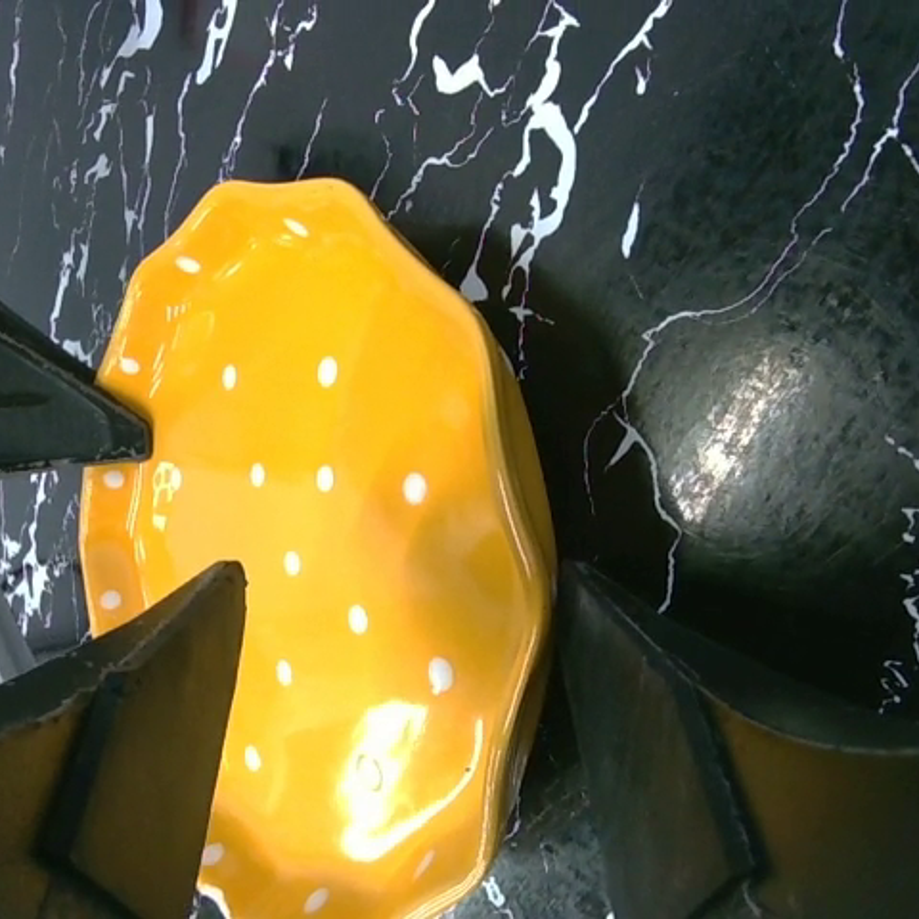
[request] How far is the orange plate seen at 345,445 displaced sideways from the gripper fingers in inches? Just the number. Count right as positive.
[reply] -0.5
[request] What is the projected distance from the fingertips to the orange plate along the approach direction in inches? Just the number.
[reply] 1.7
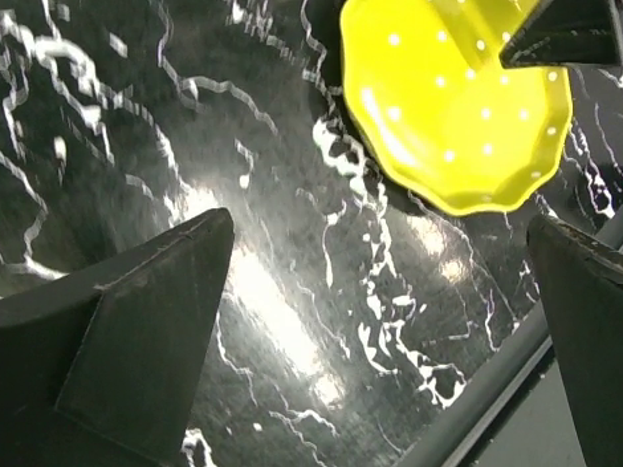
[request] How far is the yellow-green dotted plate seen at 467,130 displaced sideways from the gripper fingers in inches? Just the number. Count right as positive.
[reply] 2.2
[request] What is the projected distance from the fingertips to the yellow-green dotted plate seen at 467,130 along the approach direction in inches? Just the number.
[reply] 6.7
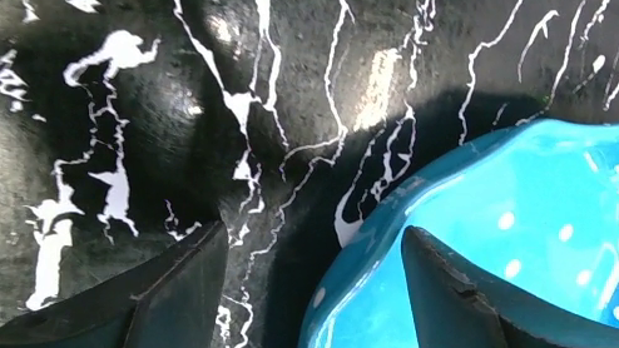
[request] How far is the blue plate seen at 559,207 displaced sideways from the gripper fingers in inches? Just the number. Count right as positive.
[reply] 4.1
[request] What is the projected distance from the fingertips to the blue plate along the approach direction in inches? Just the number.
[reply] 1.6
